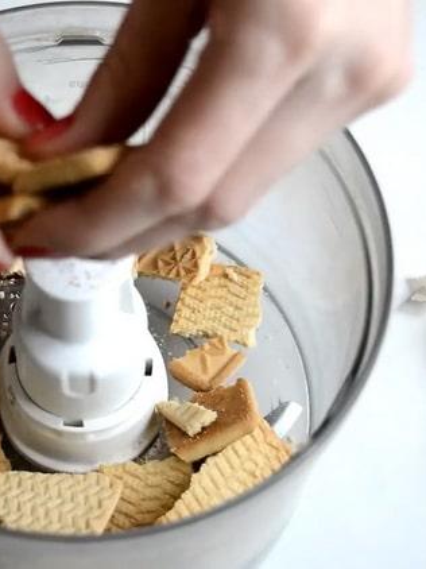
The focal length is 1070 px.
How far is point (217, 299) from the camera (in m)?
0.563
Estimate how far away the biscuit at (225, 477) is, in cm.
49.1
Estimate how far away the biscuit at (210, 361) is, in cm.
54.0
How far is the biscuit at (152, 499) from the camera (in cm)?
49.8
